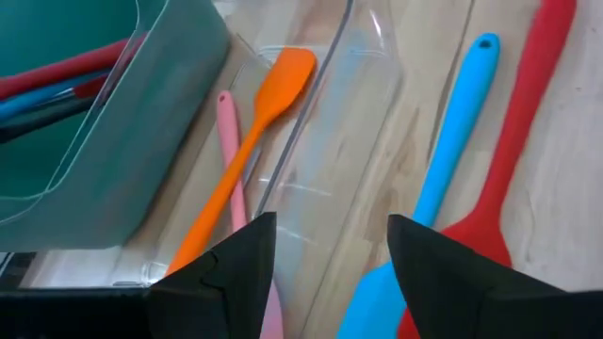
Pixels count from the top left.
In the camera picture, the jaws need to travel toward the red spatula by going down.
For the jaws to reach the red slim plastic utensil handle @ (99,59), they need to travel 179 mm left, 58 mm up and 168 mm forward.
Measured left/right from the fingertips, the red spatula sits 76 mm right.
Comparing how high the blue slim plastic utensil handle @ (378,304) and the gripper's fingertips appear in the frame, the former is lower.
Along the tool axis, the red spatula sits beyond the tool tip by 36 mm.
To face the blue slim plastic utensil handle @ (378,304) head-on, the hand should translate 28 mm right and 63 mm down.
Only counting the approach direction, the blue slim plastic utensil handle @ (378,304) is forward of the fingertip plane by 28 mm.
